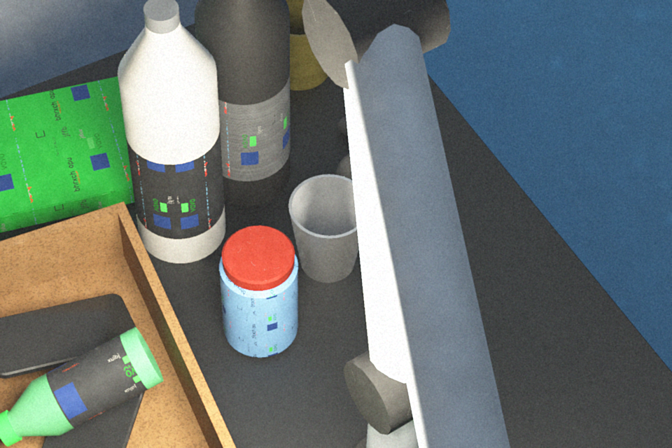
> How wide do my fingers need to spread to hold the jar? (in m)
0.07
> Find the depth of the cup at x=327, y=217. (in m)
1.54
